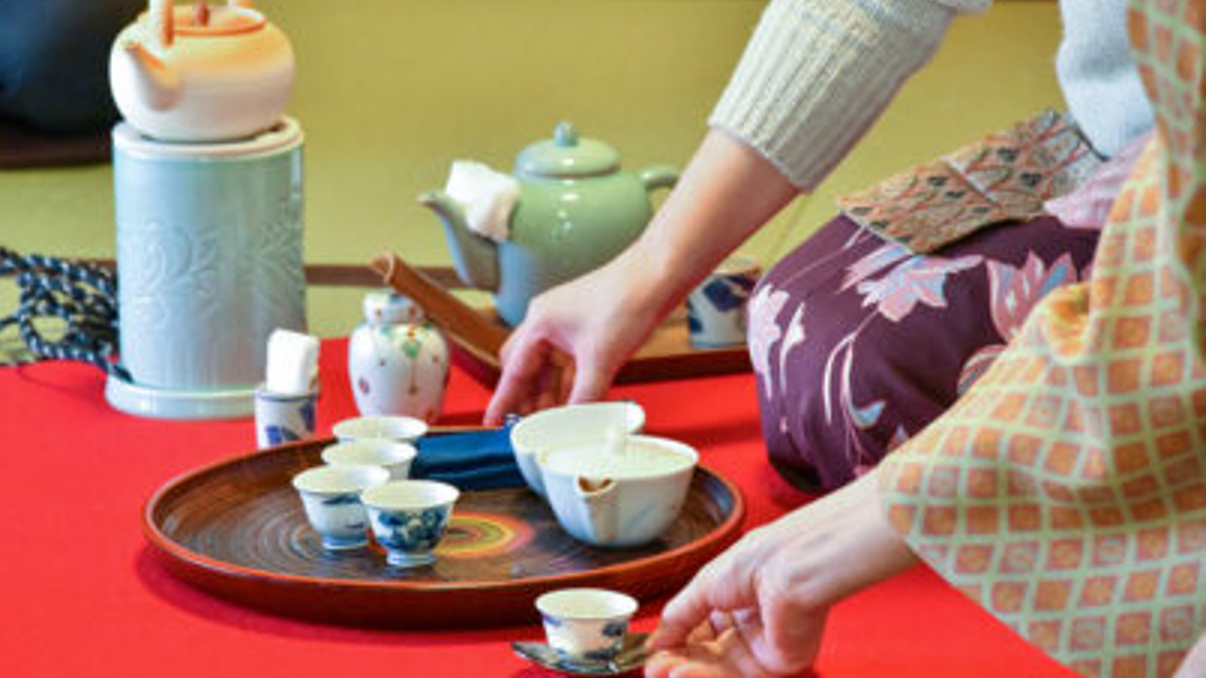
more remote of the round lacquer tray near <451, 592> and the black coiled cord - the black coiled cord
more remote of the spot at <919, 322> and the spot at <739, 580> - the spot at <919, 322>
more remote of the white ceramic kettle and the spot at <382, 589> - the white ceramic kettle
